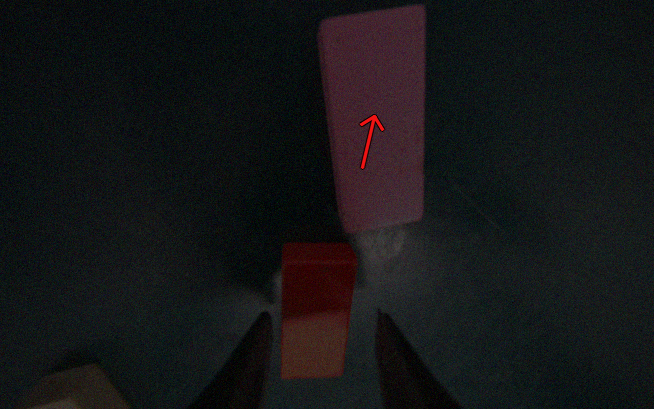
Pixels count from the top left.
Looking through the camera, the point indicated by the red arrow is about 6.5 cm away.
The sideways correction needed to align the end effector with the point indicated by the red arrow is 1.4 cm right.
